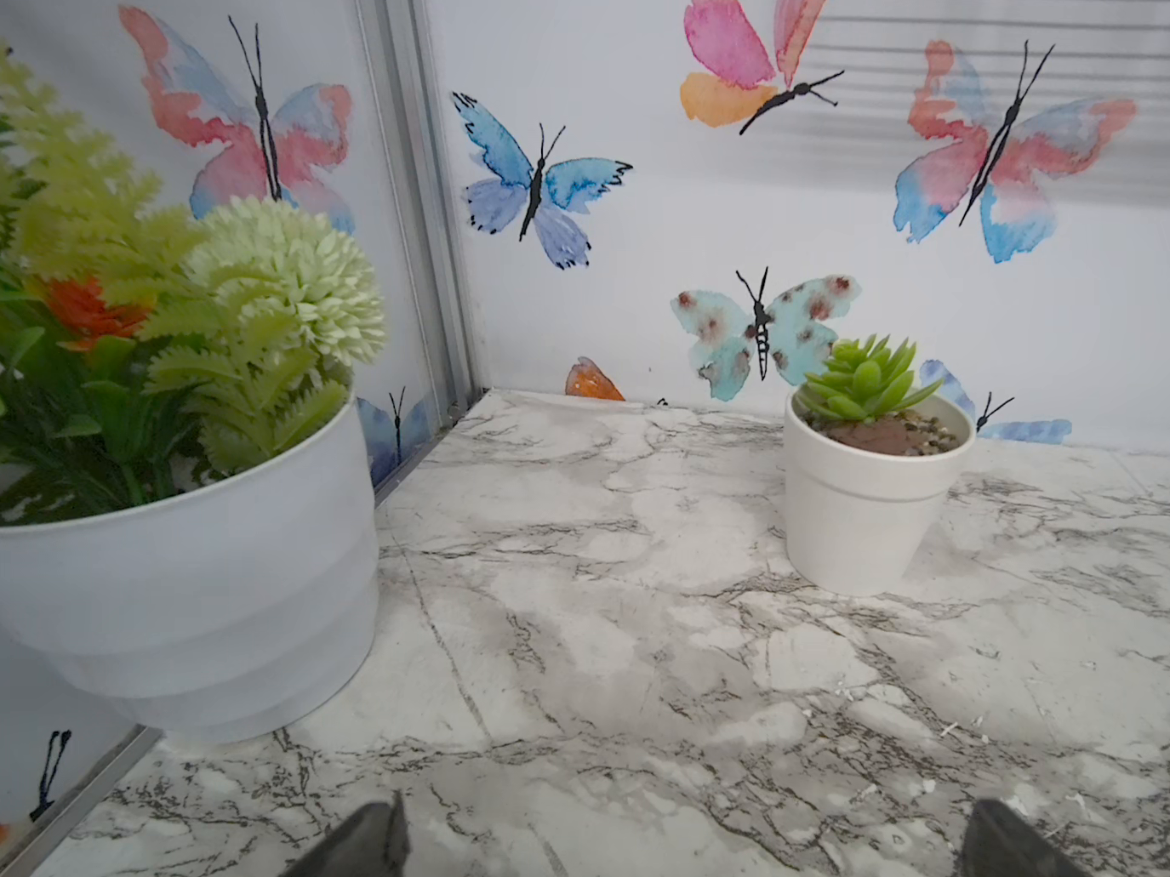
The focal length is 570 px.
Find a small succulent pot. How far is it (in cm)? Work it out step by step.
Position in the image: (859, 498)
Edge pixels: (786, 494), (946, 496)
Apparent span = √((946 − 786)² + (496 − 494)²) = 160 px
Physical span ≈ 7.5 cm
Distance from the camera = focal length × physical span ÷ apparent span = 570 × 7.5 ÷ 160 = 26.7 cm
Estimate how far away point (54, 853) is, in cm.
19.6
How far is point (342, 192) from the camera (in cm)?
38.7
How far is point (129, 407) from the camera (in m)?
0.169
